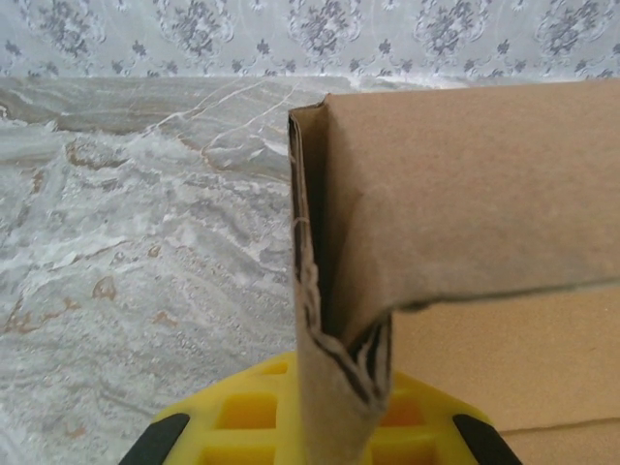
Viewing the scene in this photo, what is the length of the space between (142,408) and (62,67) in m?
0.35

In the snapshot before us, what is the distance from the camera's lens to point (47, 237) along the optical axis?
239mm

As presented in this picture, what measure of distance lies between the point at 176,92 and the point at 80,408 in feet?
0.86

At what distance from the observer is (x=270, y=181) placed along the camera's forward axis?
27.2 cm

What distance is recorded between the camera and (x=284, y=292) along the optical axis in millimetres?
219

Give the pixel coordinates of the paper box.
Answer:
(466, 194)

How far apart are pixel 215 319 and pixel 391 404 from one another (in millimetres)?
157

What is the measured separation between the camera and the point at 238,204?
0.26 m

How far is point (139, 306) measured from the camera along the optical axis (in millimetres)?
212

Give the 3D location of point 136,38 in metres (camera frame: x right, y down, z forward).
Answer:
(-0.164, -0.179, 0.345)

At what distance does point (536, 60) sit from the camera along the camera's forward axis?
37.5cm

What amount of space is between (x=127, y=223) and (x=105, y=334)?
0.251ft

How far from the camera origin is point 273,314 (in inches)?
8.29

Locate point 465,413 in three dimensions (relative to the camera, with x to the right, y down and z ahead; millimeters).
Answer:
(25, 30, 63)

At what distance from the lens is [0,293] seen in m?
0.21

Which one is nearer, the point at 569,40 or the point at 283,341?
the point at 283,341

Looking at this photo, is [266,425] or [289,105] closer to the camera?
[266,425]

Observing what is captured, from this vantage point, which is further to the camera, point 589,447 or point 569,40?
point 569,40
